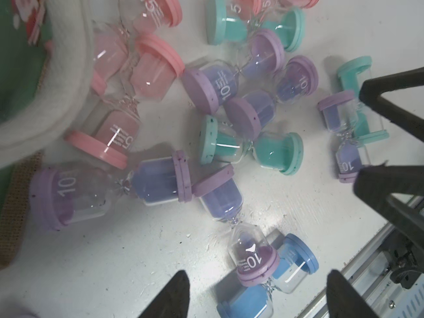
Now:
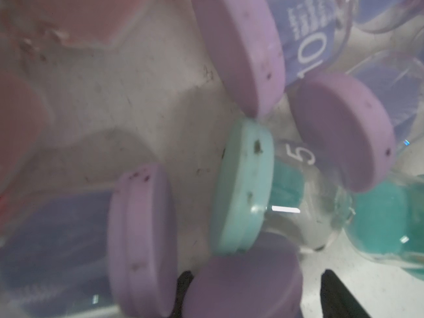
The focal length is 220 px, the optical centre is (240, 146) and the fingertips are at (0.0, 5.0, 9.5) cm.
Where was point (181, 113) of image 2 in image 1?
[185, 118]
